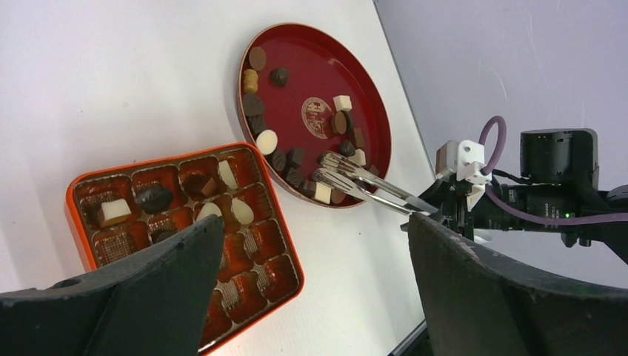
Query: From the camera's view, if the gripper moved a little leftward, would the space between it and the white block located at x=114, y=211 get larger or smaller?
Result: smaller
Query: Which edge of the white block located at x=114, y=211, left or right as the camera sees it, should a person grab to hold it at the end nearest the gripper?
Result: right
